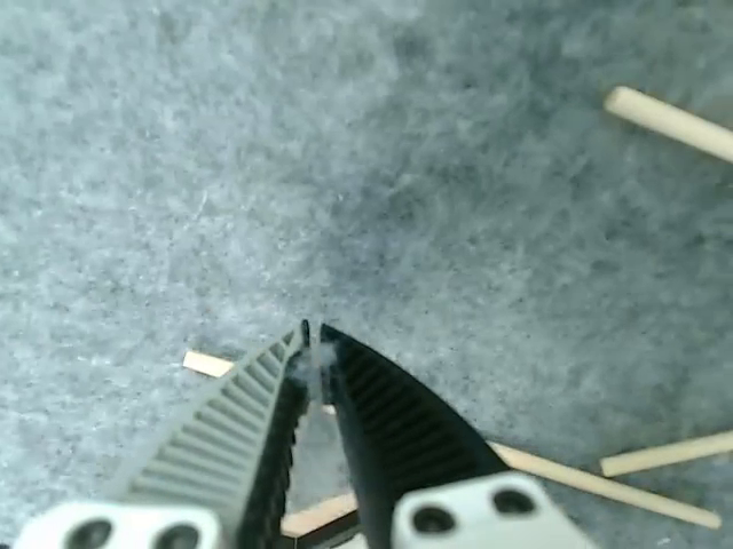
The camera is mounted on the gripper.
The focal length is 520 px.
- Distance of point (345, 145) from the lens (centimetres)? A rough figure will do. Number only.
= 12
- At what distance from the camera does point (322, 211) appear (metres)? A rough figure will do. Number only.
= 0.13
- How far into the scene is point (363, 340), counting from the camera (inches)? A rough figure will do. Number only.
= 6
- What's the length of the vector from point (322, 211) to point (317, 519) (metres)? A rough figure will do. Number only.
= 0.11
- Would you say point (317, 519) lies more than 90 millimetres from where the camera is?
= Yes
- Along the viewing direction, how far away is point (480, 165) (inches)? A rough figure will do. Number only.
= 5
